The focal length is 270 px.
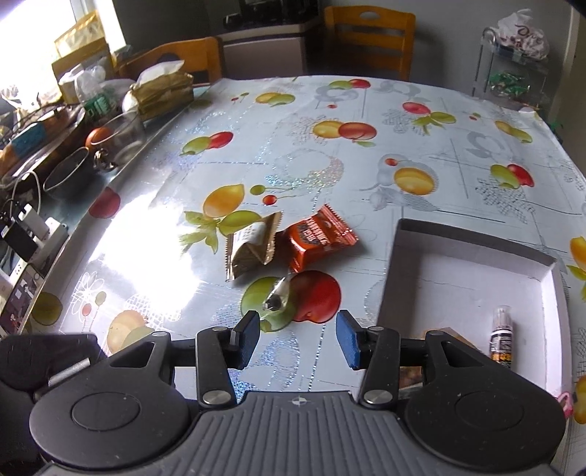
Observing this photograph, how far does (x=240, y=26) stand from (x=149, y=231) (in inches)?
46.65

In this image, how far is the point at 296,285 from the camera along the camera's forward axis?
0.259 metres

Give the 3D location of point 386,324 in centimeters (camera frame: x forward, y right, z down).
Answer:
(22.2, 7.5, 6.3)

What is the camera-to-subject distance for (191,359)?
0.087 meters

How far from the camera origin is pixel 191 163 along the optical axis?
402 mm

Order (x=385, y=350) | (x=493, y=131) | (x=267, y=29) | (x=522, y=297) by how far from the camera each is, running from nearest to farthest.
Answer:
(x=385, y=350), (x=522, y=297), (x=493, y=131), (x=267, y=29)

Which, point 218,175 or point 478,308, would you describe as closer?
point 478,308

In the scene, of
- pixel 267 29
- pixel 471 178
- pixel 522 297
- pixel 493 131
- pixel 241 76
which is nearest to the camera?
pixel 522 297

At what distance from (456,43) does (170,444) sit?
5.234 feet

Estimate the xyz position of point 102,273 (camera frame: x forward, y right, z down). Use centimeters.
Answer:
(29.0, -25.8, 2.9)

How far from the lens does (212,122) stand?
1.561 feet

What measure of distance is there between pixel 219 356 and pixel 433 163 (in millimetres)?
377

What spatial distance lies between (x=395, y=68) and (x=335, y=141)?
1.058 metres

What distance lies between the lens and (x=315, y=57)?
3.437 feet

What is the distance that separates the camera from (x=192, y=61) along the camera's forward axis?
0.601m

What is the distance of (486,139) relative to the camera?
1.231ft

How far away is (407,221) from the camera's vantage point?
24.1 cm

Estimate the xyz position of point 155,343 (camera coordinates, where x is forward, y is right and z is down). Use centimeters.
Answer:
(7.7, -4.7, 3.0)

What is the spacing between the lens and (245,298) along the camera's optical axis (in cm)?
25.7

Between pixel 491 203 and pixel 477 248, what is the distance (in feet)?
0.369

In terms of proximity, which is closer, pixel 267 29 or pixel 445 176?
pixel 445 176

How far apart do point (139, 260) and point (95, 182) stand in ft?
0.945

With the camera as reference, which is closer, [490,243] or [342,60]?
[490,243]
